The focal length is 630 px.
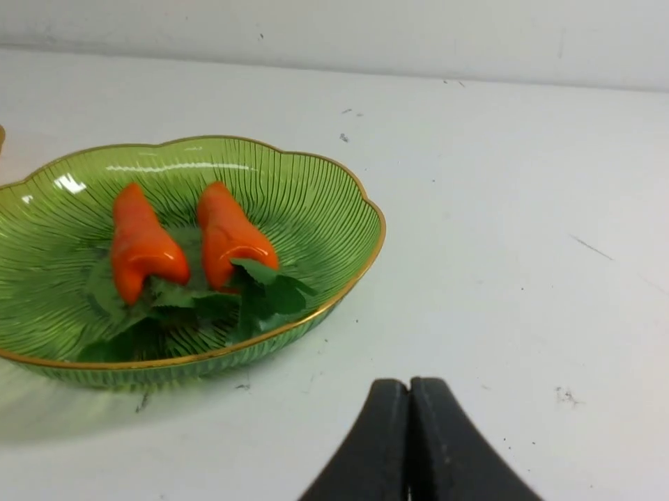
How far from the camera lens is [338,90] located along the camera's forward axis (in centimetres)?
70.5

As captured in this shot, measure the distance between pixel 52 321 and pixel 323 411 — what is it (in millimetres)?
162

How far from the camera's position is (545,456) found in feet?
0.929

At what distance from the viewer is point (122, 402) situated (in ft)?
1.044

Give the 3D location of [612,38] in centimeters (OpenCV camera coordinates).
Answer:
(31.2, -23.8, 69.3)

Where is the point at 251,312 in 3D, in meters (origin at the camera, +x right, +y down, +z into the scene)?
(-0.042, 0.031, 0.321)

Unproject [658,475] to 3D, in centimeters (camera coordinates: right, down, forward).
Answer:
(14.5, 10.1, 27.2)

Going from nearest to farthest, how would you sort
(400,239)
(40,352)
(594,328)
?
1. (40,352)
2. (594,328)
3. (400,239)

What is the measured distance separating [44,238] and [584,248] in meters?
0.359

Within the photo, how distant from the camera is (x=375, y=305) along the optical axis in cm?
38.1

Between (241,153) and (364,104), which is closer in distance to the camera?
(241,153)

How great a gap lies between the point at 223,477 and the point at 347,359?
9.2 cm

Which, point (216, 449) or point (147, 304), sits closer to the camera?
point (216, 449)

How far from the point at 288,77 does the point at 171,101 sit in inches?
5.55

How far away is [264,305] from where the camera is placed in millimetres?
325

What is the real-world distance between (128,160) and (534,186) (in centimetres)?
31.4

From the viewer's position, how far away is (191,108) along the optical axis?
0.655m

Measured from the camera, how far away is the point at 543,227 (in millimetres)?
457

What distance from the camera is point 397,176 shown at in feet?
1.730

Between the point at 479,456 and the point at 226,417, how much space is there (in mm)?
241

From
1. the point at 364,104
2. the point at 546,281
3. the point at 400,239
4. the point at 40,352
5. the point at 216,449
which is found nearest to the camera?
the point at 216,449

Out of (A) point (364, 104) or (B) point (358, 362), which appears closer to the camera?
(B) point (358, 362)

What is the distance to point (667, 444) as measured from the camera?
0.943 ft
